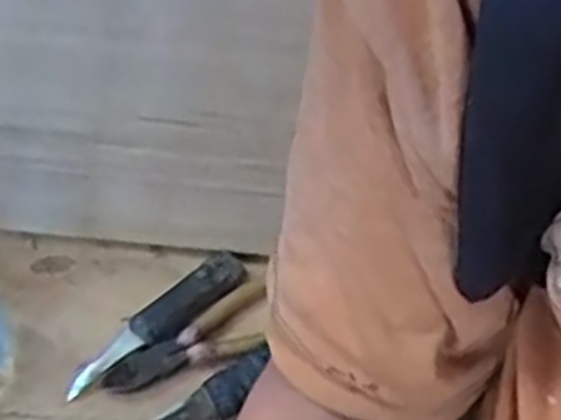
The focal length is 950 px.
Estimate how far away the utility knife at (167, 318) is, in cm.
62.3
